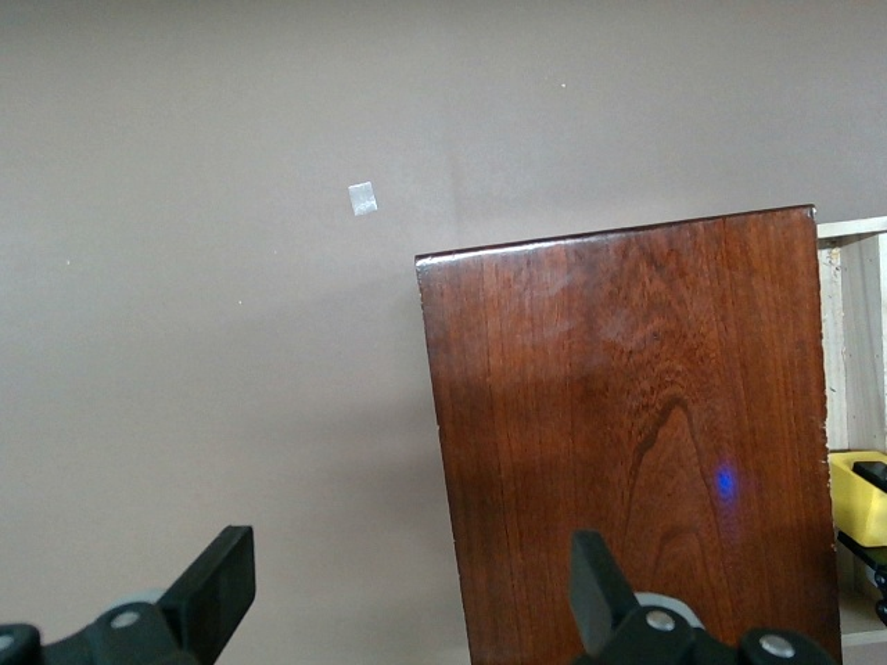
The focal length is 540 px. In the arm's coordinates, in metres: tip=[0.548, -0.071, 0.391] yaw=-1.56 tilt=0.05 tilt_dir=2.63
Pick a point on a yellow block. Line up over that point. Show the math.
Yellow block: at (857, 502)
Where the gripper would land: (439, 397)
Error right in the picture ~ 0.302 m
Error up in the picture ~ -0.091 m
Picture right, in the arm's axes = (cos(yaw), sin(yaw)) = (cos(-1.56), sin(-1.56)) = (0.011, -1.000)
Picture up, in the arm's axes = (-sin(yaw), cos(yaw)) = (1.000, 0.011)
Move = error right * picture right + error up * picture up = 0.302 * (0.011, -1.000) + (-0.091) * (1.000, 0.011) = (-0.088, -0.303) m
New position = tip + move = (0.548, -0.071) + (-0.088, -0.303) = (0.460, -0.374) m
Distance to move = sqrt((-0.088)**2 + (-0.303)**2) = 0.316 m
Already lined up (within 0.02 m)? 0.316 >= 0.02, so no
